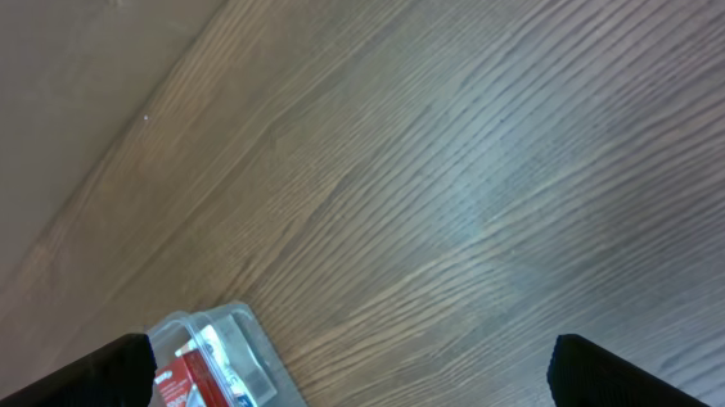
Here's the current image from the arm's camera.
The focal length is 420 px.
| pixel column 277, row 125 z-depth | 45.9cm |
| pixel column 129, row 55 z-depth | 46.8cm |
| pixel column 372, row 4 z-depth | 40.7cm |
| pixel column 180, row 153 z-depth | 51.8cm |
| pixel column 268, row 161 z-depth | 46.7cm |
